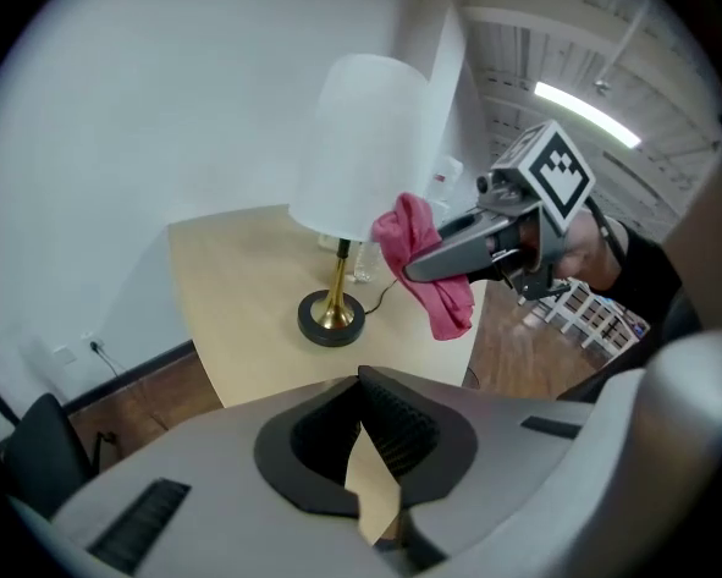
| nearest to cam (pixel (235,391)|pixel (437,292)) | pixel (437,292) |
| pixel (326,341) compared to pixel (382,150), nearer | pixel (382,150) |
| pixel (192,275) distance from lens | 35.0 centimetres |
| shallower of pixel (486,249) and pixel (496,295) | pixel (486,249) |
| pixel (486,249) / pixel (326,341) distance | 26.6 centimetres |
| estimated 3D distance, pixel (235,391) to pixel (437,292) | 29.1 centimetres |
